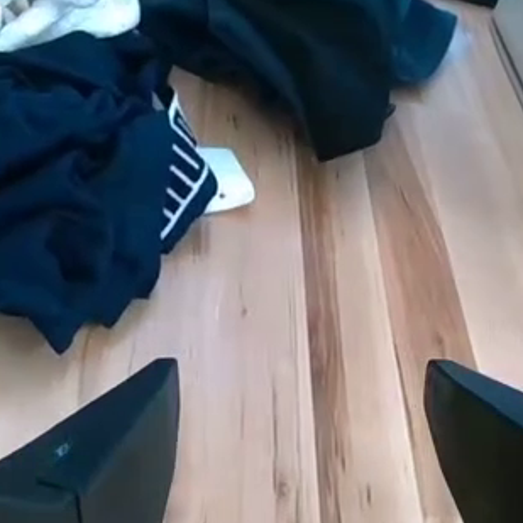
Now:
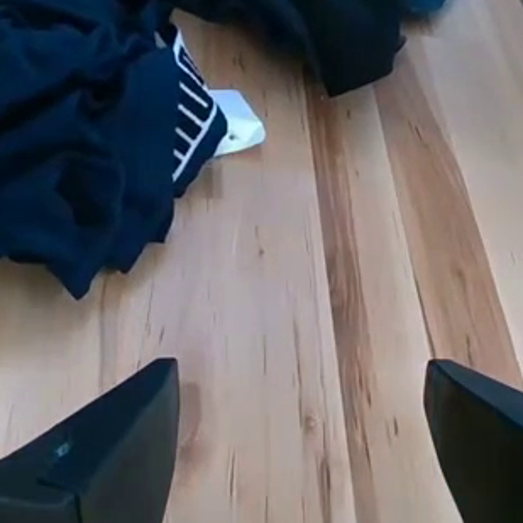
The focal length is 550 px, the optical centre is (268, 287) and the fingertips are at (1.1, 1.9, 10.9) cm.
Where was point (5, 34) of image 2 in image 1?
[6, 95]
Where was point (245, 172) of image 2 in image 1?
[232, 230]
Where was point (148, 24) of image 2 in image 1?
[146, 85]
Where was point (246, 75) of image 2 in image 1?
[239, 133]
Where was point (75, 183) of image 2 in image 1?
[64, 240]
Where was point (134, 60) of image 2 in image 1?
[129, 122]
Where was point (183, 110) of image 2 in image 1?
[175, 171]
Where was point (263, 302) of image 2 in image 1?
[243, 362]
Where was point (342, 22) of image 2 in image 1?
[334, 91]
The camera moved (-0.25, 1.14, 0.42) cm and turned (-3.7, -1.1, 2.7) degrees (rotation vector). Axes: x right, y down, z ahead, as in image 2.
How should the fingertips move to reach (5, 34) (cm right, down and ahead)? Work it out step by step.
Same point in image 1: (6, 95)
Lens distortion: small
Without the rotation = (6, 95) rotated by (3.7, 1.1, -2.7) degrees = (3, 69)
Disparity in y = 69 - 34 = 35 px
Pixels from centre = 69 - 287 = -218 px
Depth = (focal length * move down - pixels from centre * move ahead) / disparity = (550 * 1.14 - (-218) * 0.42) / 35 = (627 - (-91.56)) / 35 = 718.56 / 35 = 20.5 cm
Right of the camera = (x - centre x) * depth / focal length = (5 - 268) * 20.5 / 550 = -9.8 cm
Down from the camera = (y - centre y) * depth / focal length = (34 - 287) * 20.5 / 550 = -9.4 cm
From the fingertips = (right, down, depth) - fingertips = (-9.8, -9.4, 20.5) - (1.1, 1.9, 10.9) = (-10.9, -11.3, 9.6) cm
Between the fingers? no
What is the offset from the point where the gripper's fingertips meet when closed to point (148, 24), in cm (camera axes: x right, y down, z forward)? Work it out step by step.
Same point in image 1: (146, 85)
Lens distortion: small
Without the rotation = (146, 85) rotated by (3.7, 1.1, -2.7) degrees = (144, 51)
Disparity in y = 51 - 24 = 27 px
Pixels from centre = 51 - 287 = -236 px
Depth = (focal length * move down - pixels from centre * move ahead) / disparity = (550 * 1.14 - (-236) * 0.42) / 27 = (627 - (-99.12)) / 27 = 726.12 / 27 = 26.9 cm
Right of the camera = (x - centre x) * depth / focal length = (148 - 268) * 26.9 / 550 = -5.9 cm
Down from the camera = (y - centre y) * depth / focal length = (24 - 287) * 26.9 / 550 = -12.9 cm
From the fingertips = (right, down, depth) - fingertips = (-5.9, -12.9, 26.9) - (1.1, 1.9, 10.9) = (-7.0, -14.8, 16.0) cm
Between the fingers? no
